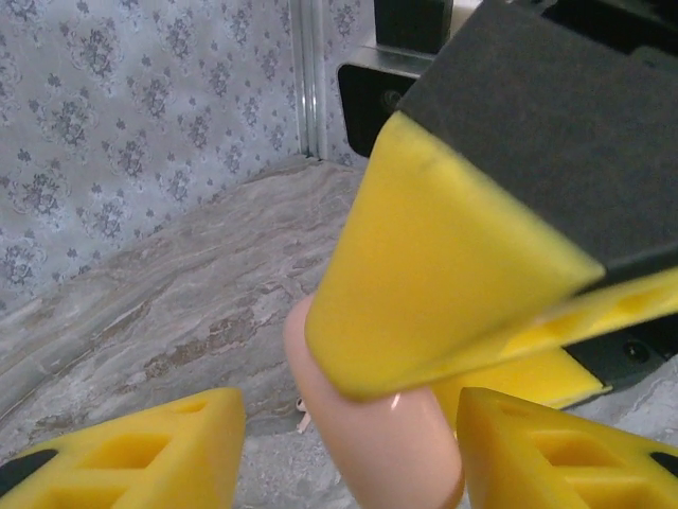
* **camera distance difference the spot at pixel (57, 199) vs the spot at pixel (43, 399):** 11.0 cm.
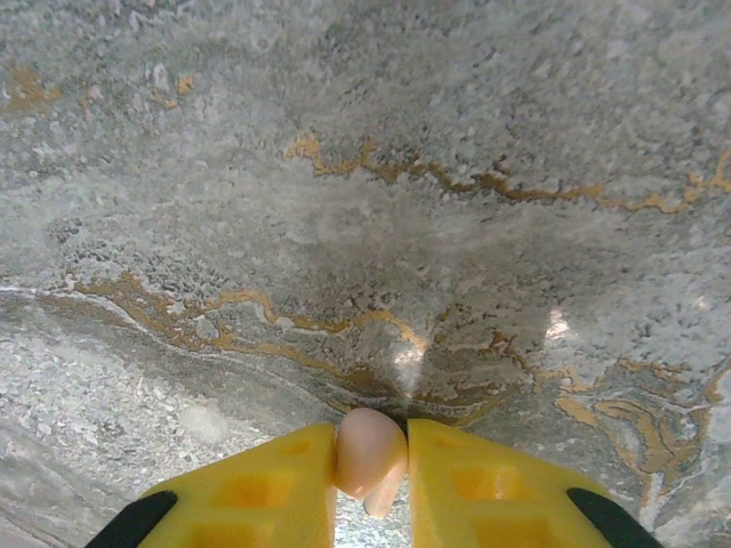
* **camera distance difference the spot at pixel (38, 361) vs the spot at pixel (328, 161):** 3.5 cm.
